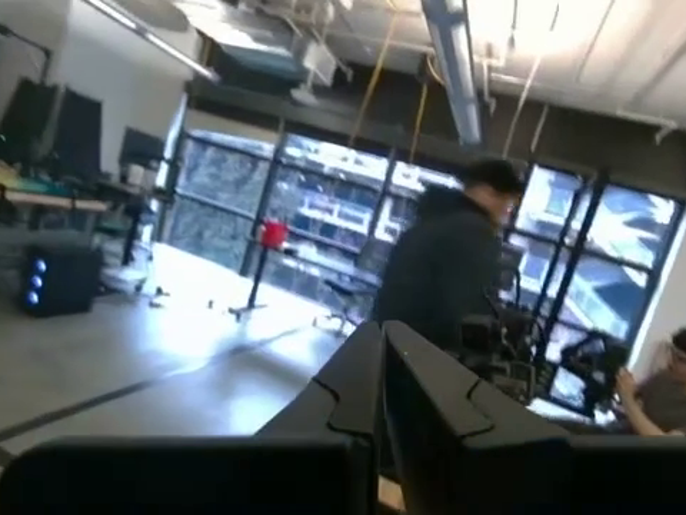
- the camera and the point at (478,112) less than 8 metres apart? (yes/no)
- Yes.
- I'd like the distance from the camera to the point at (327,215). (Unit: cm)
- 512.4 centimetres.
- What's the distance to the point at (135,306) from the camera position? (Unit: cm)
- 416.9 centimetres.
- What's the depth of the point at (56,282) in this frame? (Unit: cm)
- 338.8 centimetres.
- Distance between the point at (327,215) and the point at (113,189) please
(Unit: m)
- 2.143 metres.
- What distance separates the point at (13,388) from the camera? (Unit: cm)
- 241.2 centimetres.
